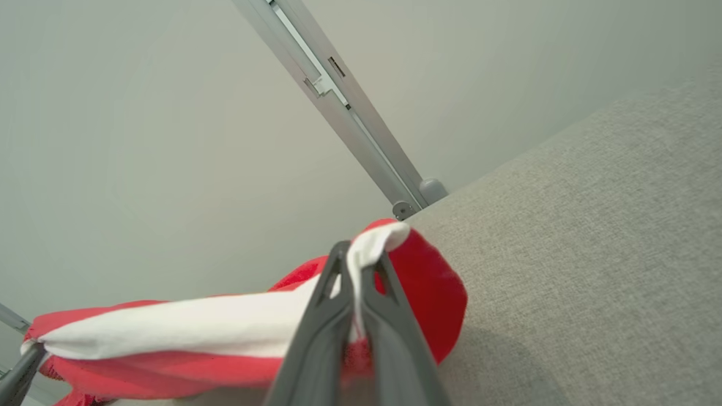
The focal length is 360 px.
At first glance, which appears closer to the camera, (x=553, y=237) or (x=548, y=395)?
(x=548, y=395)

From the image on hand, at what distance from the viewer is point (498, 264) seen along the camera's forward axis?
22.4 cm

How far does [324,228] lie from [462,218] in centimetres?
43.9

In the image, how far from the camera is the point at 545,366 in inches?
6.31

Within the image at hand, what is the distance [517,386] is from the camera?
0.525 feet

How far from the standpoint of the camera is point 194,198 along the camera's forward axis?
0.677 m

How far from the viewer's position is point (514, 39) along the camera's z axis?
532 mm

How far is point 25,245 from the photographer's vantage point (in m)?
0.744

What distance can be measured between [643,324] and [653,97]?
0.656 ft

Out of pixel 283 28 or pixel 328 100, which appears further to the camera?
pixel 328 100

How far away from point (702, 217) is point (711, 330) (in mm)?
62

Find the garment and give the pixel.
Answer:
(191,326)

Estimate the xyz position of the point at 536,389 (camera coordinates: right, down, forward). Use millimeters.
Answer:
(76, 81, 155)

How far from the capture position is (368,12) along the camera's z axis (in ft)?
1.721

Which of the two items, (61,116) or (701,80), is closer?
(701,80)

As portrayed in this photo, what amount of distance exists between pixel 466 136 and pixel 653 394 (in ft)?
1.690

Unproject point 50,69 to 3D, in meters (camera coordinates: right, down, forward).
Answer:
(-0.503, -0.218, 0.560)

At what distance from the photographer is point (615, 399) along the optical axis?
0.445ft
